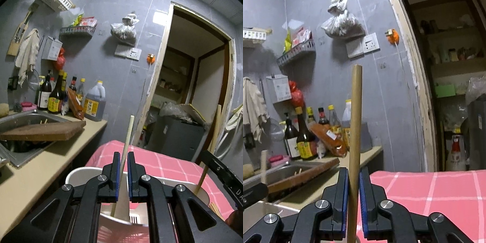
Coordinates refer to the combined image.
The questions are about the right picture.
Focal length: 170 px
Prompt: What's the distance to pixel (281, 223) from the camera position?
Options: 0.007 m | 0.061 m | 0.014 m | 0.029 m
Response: 0.061 m

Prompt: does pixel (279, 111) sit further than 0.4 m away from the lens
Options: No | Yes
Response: Yes

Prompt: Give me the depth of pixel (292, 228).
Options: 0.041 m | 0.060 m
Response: 0.060 m

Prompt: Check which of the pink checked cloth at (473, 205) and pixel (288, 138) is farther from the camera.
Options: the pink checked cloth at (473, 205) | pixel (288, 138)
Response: pixel (288, 138)

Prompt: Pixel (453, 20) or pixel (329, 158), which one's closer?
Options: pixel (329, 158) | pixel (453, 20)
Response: pixel (329, 158)

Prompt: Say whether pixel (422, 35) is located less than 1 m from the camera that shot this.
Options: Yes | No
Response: No

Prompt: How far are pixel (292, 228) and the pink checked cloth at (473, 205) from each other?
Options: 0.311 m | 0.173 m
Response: 0.311 m

